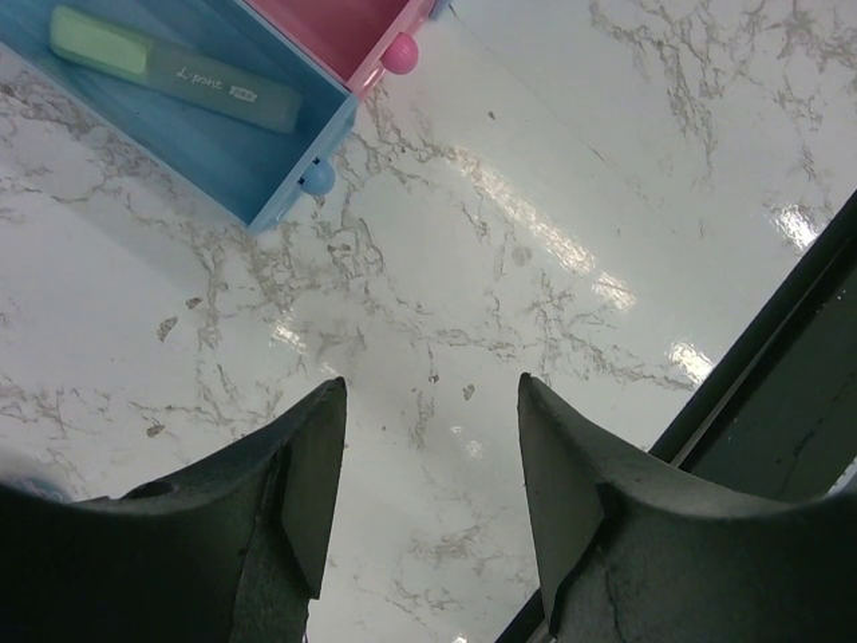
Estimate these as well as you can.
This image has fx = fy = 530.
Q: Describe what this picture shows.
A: A dark two-fingered gripper is over a white marbled surface, with a blue drawer holding a green marker, part of a pink drawer beside it, and a dark-edged object on the right.
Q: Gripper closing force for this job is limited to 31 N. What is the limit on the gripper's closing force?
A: The closing force is limited to 31 N.
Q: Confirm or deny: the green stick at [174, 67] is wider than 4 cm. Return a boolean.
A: false
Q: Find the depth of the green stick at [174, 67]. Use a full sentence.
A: The camera sees the green stick at [174, 67] at a depth of 25.6 cm.
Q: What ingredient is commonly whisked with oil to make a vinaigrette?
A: Vinegar
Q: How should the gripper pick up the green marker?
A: Grip it gently across the middle of its body and lift it straight up so it clears the sides.
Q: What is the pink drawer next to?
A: The blue drawer
